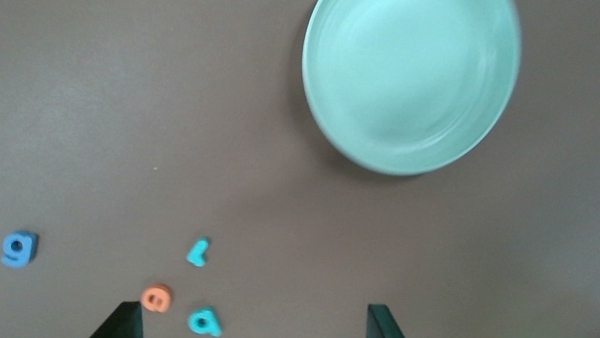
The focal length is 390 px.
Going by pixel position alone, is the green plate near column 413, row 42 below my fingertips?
no
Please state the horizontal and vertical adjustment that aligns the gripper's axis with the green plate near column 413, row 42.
131mm to the right, 156mm up
